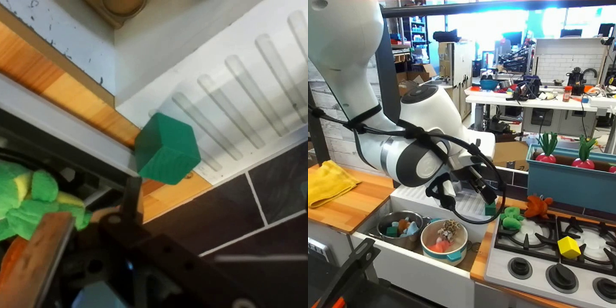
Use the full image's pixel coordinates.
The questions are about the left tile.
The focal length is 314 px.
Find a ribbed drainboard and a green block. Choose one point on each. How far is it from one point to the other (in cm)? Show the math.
Ribbed drainboard: at (249, 98), depth ≈ 19.0 cm
Green block: at (167, 150), depth ≈ 17.4 cm
Offset in the image plane ≈ 5.9 cm
Depth offset = 19.0 - 17.4 = 1.6 cm
Total distance = √(offset in the image plane² + depth offset²) = √(5.9² + 1.6²) = 6.1 cm
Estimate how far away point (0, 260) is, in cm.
22.5
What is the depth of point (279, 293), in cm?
8.1
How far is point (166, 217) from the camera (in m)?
0.28
